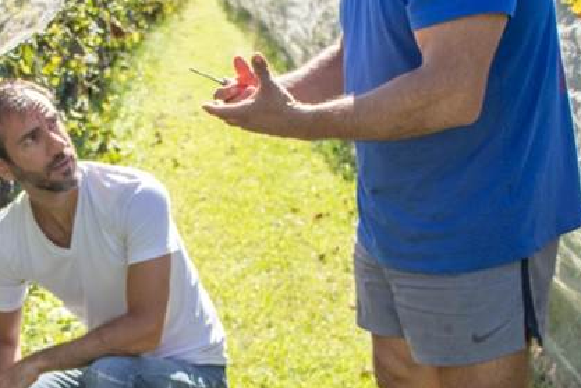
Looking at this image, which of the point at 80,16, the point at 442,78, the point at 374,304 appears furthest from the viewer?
the point at 80,16

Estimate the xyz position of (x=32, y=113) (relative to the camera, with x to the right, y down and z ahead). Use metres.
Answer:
(-0.69, -0.21, 2.89)

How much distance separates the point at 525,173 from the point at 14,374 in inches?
57.5

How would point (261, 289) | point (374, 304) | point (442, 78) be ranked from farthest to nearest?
point (261, 289) > point (374, 304) > point (442, 78)

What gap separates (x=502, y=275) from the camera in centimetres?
247

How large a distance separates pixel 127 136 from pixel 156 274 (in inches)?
246

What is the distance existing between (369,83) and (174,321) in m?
1.06

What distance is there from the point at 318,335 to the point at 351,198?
8.37 ft

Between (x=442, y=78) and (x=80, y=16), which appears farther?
(x=80, y=16)

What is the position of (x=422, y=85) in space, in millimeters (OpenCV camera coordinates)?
(258, -212, 2209)

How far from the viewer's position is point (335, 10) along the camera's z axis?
1097 centimetres

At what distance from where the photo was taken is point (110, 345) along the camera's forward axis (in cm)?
301

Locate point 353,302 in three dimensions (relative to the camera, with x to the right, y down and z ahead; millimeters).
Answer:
(314, 550, 5626)

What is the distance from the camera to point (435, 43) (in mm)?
2222

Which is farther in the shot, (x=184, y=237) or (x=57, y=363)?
(x=184, y=237)

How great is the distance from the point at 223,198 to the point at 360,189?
197 inches

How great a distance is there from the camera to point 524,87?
240 centimetres

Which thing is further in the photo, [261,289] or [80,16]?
[80,16]

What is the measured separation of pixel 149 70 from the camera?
15.2 meters

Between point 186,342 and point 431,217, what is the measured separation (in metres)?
1.04

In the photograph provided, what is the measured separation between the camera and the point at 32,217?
3162 mm

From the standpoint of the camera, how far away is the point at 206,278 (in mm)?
5992

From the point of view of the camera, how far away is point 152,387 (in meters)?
3.04
